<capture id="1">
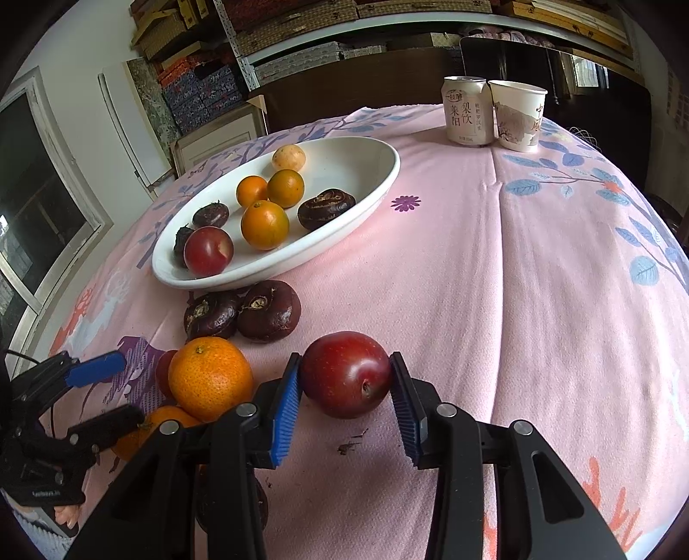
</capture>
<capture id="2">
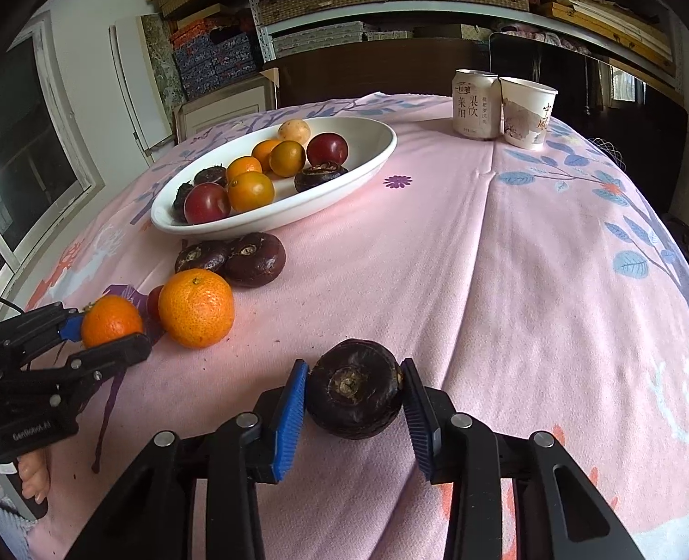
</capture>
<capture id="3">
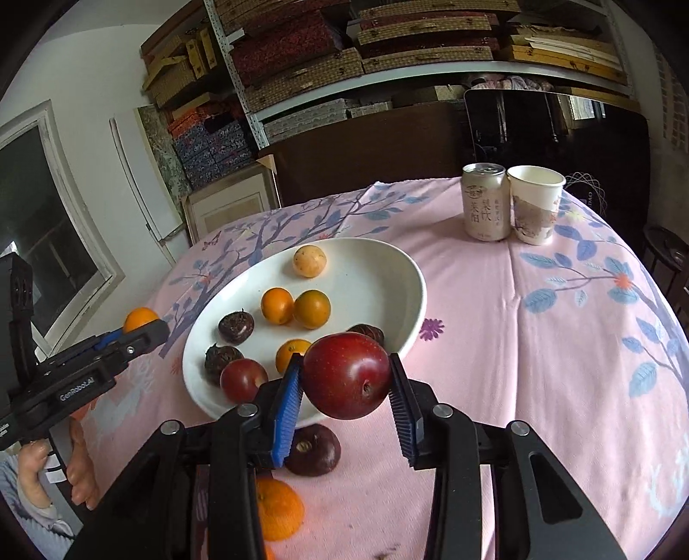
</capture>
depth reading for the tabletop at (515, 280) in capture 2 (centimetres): 14.4
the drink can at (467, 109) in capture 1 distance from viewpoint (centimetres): 23.1
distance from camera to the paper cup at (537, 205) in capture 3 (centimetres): 22.7
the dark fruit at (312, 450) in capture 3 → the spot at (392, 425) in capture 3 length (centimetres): 5.9
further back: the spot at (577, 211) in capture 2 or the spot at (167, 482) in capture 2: spot at (577, 211) in capture 2
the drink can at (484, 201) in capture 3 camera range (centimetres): 26.4
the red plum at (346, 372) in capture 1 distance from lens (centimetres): 9.8
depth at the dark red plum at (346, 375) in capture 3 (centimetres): 9.7
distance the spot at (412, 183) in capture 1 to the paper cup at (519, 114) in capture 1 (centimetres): 16.3
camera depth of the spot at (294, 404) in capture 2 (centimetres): 9.0
